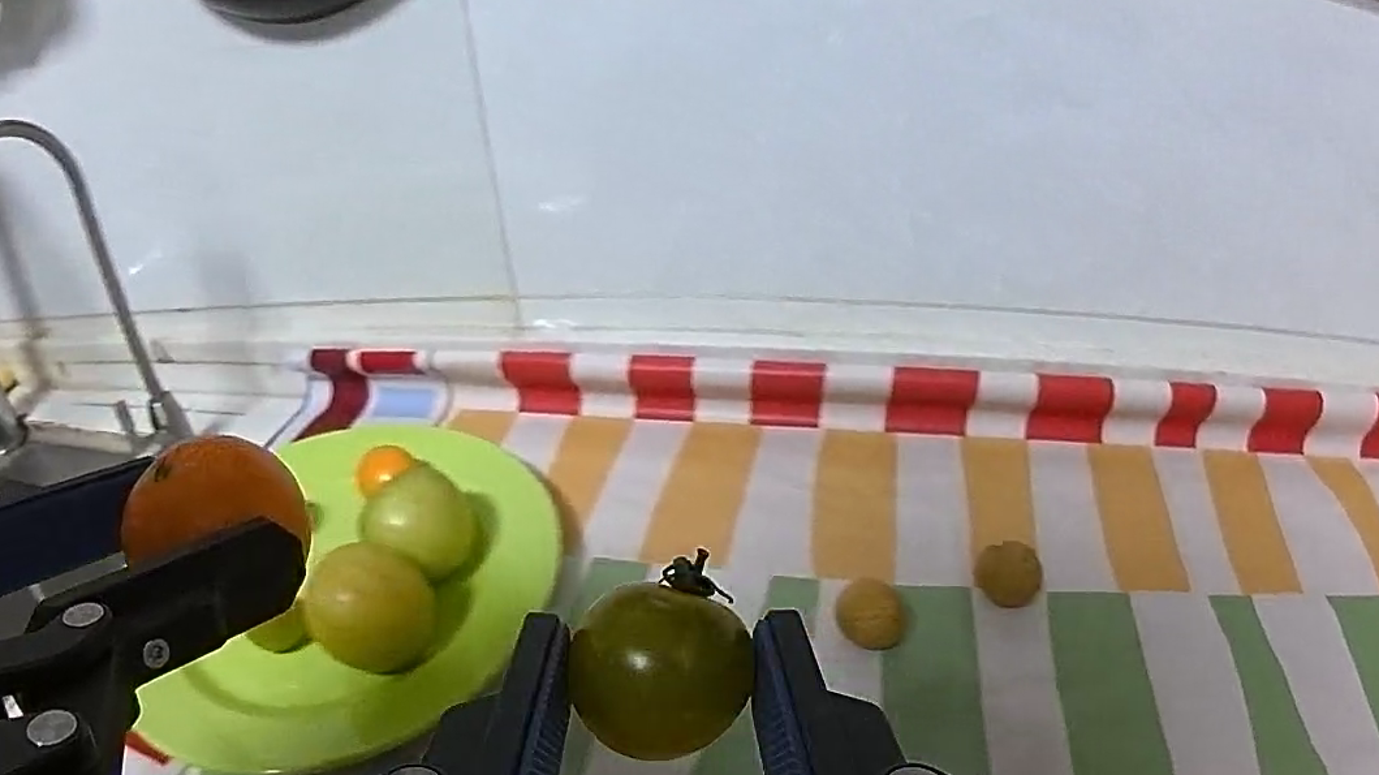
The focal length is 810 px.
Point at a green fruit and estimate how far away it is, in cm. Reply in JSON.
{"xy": [659, 661], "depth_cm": 10.8}
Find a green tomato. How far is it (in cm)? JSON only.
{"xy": [370, 607], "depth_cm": 27.5}
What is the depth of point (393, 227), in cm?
43.6
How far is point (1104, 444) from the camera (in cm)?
37.3
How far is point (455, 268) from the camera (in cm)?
44.2
